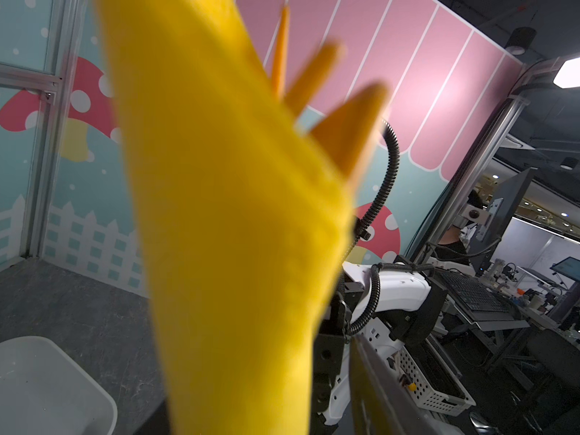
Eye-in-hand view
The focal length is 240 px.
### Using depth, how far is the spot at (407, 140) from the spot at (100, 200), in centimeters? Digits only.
84.1

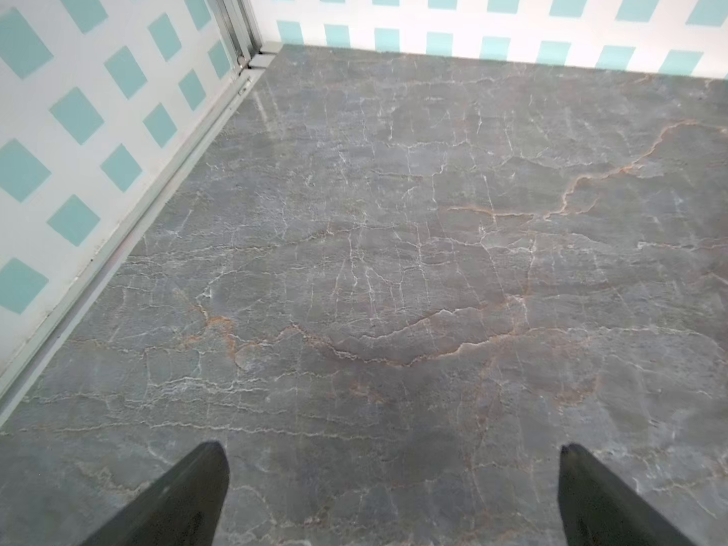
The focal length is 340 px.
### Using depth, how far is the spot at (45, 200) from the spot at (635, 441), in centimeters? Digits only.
40.9

